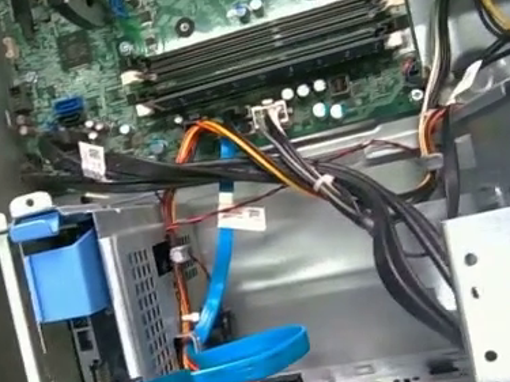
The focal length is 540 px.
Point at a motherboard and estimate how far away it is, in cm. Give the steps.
Pixel: (157, 12)
Edges: (2, 28), (411, 28)
Apparent size = 411 - 2 = 409 px
True size: about 25.2 cm
Depth = focal length * true size / apparent size = 540 * 25.2 / 409 = 33.3 cm
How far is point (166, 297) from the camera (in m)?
0.26
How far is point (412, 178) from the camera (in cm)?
31.5
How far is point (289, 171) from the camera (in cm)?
26.3
